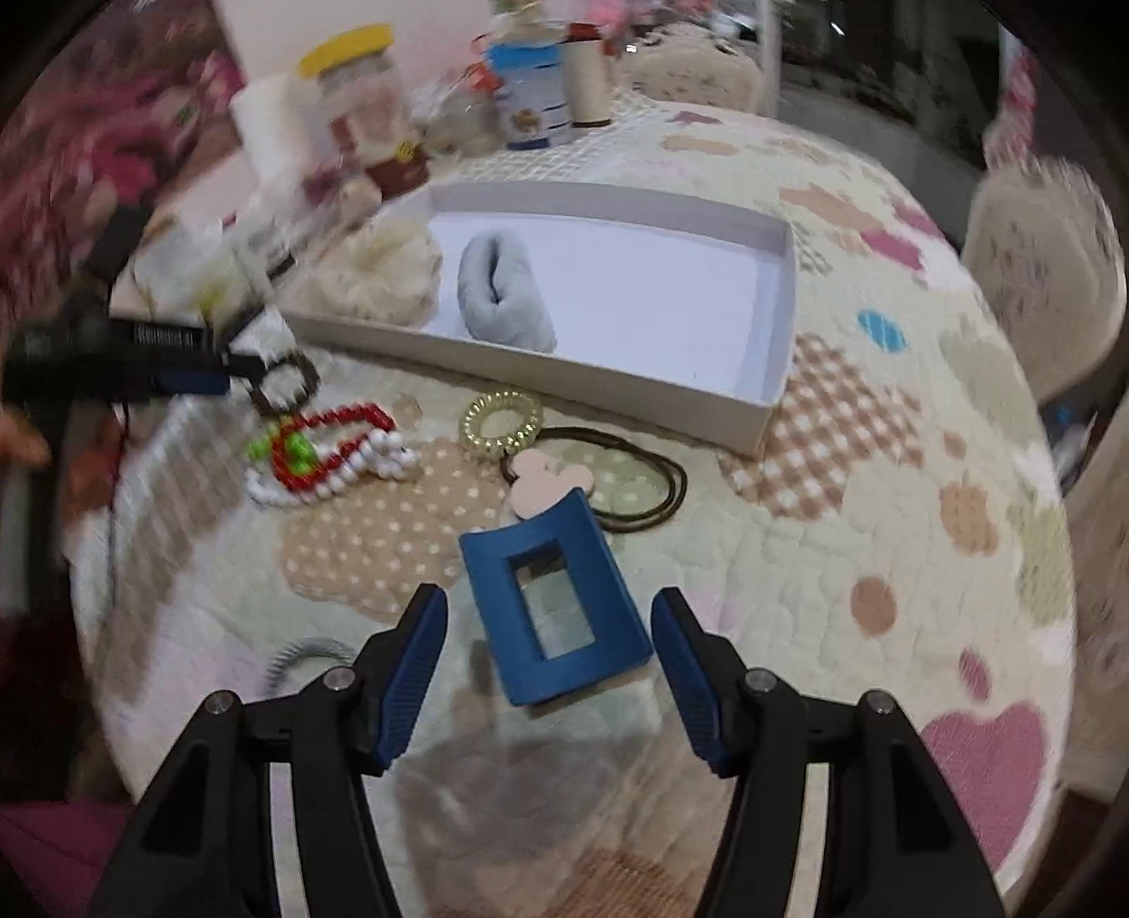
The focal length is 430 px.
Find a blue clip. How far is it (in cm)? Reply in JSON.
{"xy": [621, 645], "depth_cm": 12.5}
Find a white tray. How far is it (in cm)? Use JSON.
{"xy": [668, 294], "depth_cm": 24.4}
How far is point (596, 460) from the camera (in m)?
0.19
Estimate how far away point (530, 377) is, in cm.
20.3
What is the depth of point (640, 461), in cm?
18.7
